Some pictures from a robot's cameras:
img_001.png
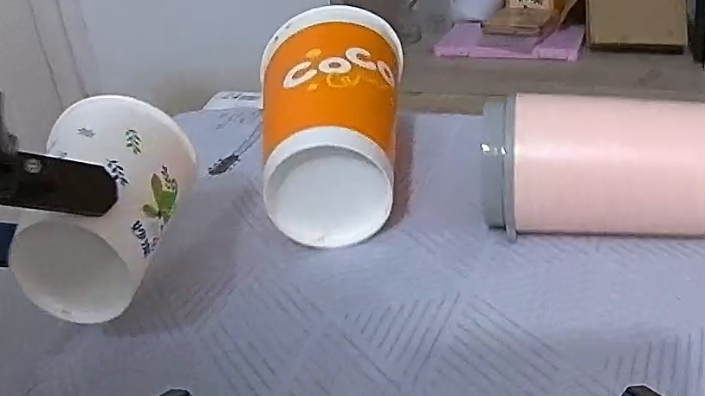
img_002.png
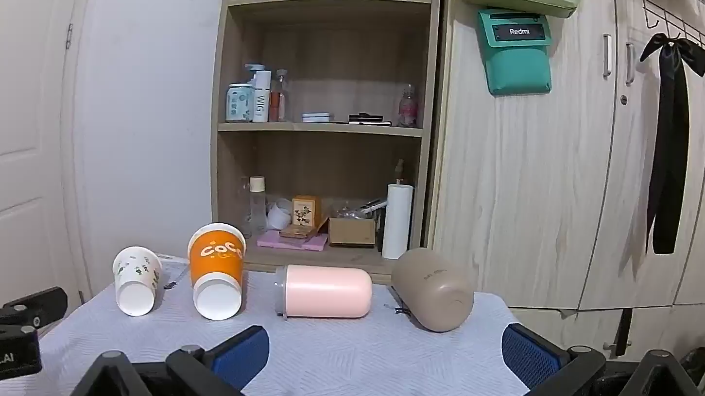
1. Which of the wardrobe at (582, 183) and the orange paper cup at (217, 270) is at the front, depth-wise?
I'd say the orange paper cup.
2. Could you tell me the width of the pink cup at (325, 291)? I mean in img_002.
Best guess: 2.5 in.
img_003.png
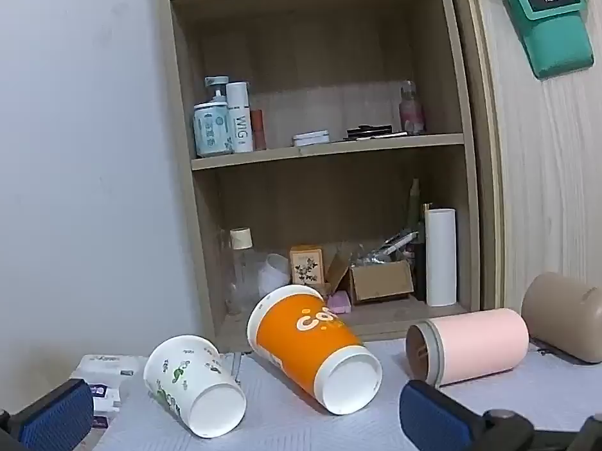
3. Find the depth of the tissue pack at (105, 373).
About 40.4 in from the camera.
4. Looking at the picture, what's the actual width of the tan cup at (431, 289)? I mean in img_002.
That'd be about 3.3 in.
